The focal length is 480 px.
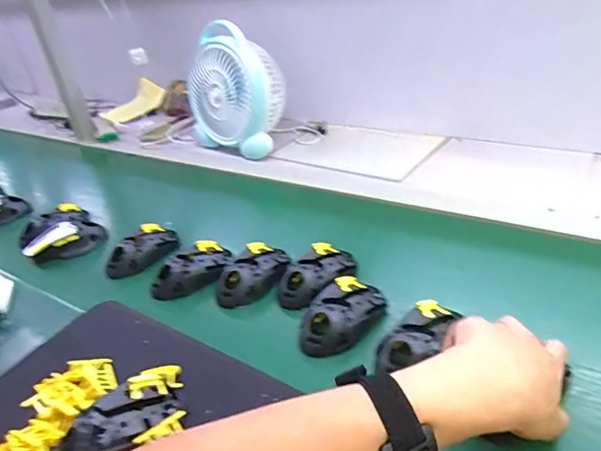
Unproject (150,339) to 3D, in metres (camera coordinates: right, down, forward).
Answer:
(-0.171, 0.130, 0.544)

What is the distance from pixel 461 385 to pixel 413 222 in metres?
0.524

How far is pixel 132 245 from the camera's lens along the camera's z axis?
2.295ft

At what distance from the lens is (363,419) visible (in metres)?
0.269

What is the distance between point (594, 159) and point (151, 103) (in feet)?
3.640

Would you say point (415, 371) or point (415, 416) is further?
point (415, 371)

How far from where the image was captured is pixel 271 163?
983mm

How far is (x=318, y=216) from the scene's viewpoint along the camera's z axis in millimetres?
909

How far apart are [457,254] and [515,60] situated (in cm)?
113.6

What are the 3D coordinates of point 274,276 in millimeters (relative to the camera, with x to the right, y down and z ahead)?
(-34, 65, 609)

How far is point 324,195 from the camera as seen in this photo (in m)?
0.899

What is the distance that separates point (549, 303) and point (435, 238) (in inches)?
7.50

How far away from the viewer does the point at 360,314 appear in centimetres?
51.8

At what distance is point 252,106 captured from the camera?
92.7cm

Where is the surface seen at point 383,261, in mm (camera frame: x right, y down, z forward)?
(149, 64, 850)

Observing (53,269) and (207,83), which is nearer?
(53,269)

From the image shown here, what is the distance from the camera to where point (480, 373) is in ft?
0.990

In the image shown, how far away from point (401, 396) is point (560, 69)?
63.51 inches

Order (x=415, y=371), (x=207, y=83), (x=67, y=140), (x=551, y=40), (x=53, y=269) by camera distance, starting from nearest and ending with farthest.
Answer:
(x=415, y=371) < (x=53, y=269) < (x=207, y=83) < (x=67, y=140) < (x=551, y=40)

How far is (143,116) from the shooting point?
136.3cm

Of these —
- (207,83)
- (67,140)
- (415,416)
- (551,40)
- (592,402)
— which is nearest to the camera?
(415,416)

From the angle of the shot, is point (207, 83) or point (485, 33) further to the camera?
point (485, 33)

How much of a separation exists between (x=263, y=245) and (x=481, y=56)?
54.04 inches
